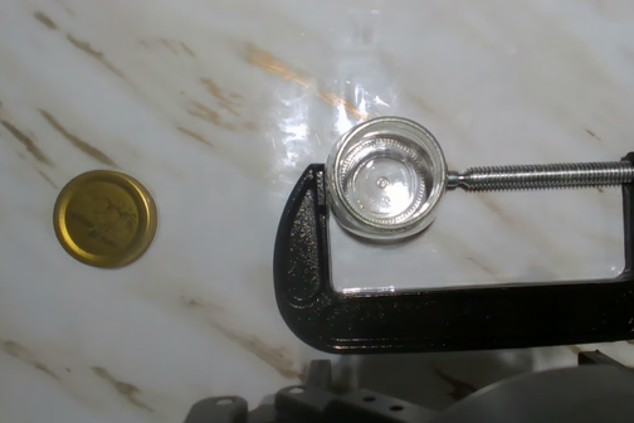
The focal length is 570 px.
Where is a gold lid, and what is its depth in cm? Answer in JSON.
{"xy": [103, 215], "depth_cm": 41.8}
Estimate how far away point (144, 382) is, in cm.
43.0
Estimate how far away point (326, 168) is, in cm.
38.6
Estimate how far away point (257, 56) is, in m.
0.424
